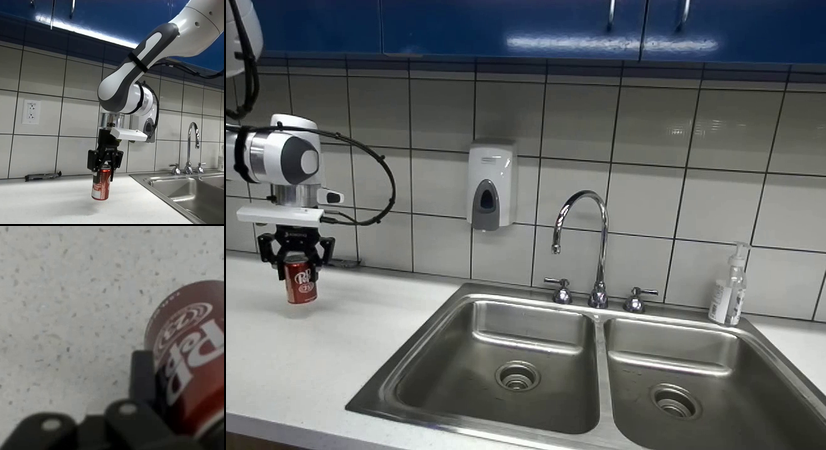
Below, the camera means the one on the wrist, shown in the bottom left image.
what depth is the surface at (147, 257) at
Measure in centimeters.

Around 25.0 cm.

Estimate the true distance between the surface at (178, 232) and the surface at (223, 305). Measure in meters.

Around 0.090 m.

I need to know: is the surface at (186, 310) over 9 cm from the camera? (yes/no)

Yes.

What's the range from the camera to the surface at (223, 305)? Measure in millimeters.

Around 166 mm.

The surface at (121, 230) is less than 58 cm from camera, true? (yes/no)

Yes.

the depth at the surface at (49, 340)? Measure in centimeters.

Around 26.7 cm.

